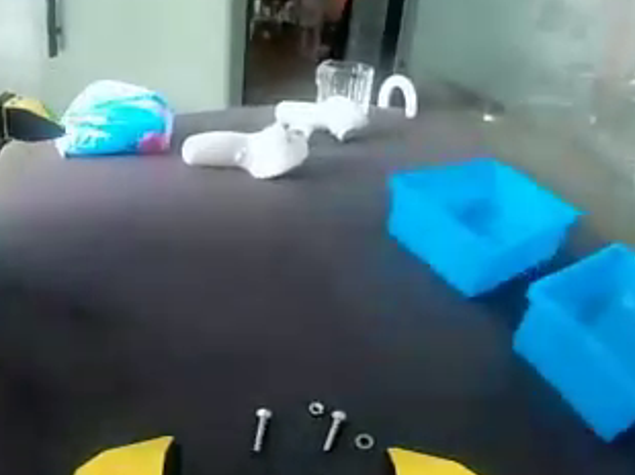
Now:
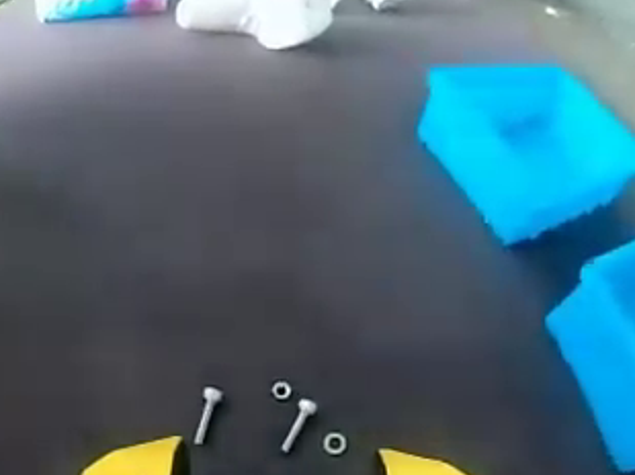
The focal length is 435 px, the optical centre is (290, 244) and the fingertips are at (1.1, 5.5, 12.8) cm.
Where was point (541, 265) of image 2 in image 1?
[503, 308]
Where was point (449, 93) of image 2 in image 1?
[408, 191]
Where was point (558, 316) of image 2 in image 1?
[519, 335]
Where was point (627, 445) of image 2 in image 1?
[604, 415]
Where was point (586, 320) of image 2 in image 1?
[540, 327]
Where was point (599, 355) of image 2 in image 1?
[558, 352]
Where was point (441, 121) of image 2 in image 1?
[404, 216]
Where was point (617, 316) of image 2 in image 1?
[569, 322]
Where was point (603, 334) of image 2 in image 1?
[558, 335]
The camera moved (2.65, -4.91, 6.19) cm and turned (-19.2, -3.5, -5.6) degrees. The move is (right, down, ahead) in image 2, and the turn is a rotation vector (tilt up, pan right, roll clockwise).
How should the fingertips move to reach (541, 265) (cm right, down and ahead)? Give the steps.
In image 1: (503, 308)
Lens distortion: too large to triangulate
Depth ≈ 24.2 cm
Right of the camera ≈ 15.9 cm
Down from the camera ≈ 1.3 cm
From the fingertips = (right, down, depth) − fingertips = (15.9, 1.3, 24.2) − (1.1, 5.5, 12.8) = (14.8, -4.2, 11.4) cm
Between the fingers? no
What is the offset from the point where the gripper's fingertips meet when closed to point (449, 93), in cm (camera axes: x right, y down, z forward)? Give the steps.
In image 1: (408, 191)
Lens distortion: too large to triangulate
Depth ≈ 25.2 cm
Right of the camera ≈ 10.1 cm
Down from the camera ≈ -9.7 cm
From the fingertips = (right, down, depth) − fingertips = (10.1, -9.7, 25.2) − (1.1, 5.5, 12.8) = (9.0, -15.2, 12.4) cm
Between the fingers? no
